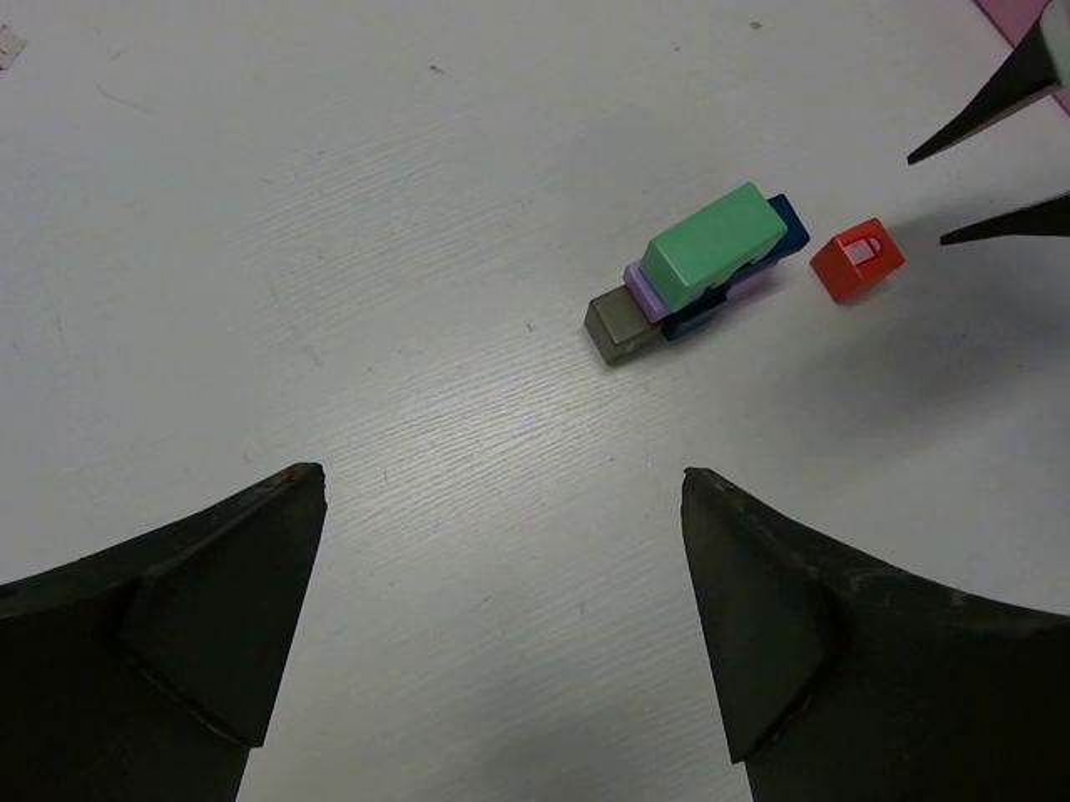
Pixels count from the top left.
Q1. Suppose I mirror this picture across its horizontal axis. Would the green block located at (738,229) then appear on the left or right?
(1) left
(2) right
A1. 2

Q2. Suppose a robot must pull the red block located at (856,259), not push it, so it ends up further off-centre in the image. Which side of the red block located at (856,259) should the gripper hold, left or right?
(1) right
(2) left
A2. 1

